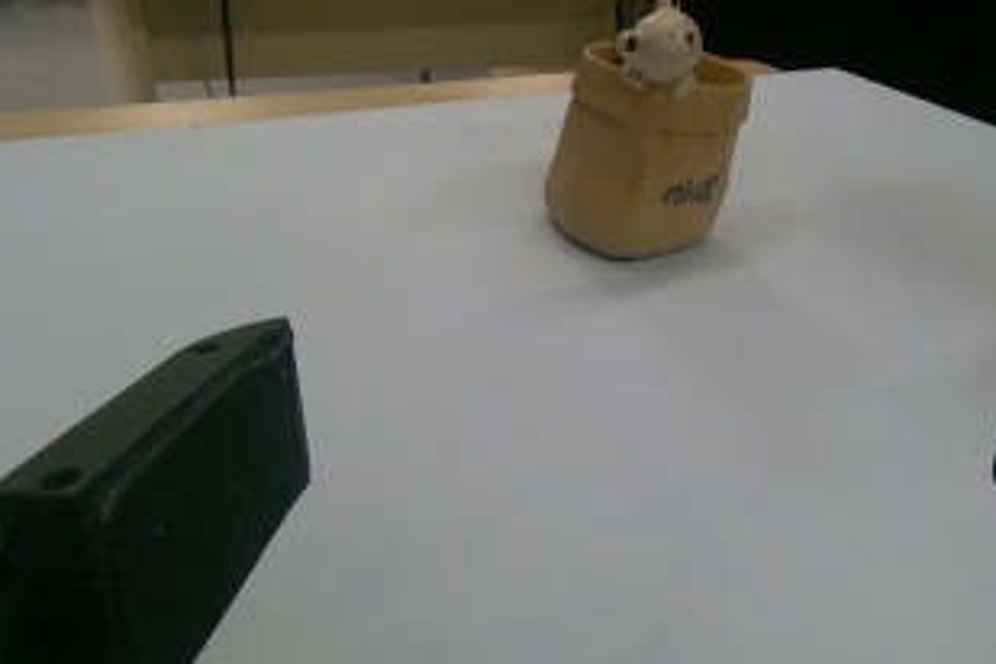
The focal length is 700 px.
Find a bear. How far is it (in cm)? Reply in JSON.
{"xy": [662, 43], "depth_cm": 25.4}
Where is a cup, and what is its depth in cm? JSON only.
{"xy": [643, 153], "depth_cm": 28.3}
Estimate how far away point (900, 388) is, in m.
0.26
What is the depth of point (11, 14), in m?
2.67
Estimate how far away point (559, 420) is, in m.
0.22
